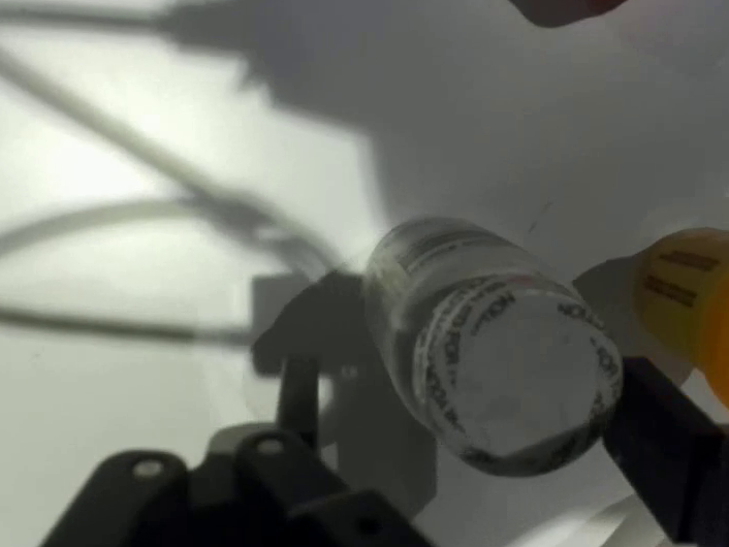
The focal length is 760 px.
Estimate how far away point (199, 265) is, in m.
0.22
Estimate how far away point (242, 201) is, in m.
0.22
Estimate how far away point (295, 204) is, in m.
0.22
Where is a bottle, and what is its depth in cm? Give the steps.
Position in the image: (493, 341)
Edges: (416, 417), (549, 275)
Size in the image = sqrt((549 - 416)^2 + (417 - 275)^2) = 195 px
Actual size: about 3.9 cm
Depth = focal length * actual size / size in the image = 760 * 3.9 / 195 = 15.2 cm
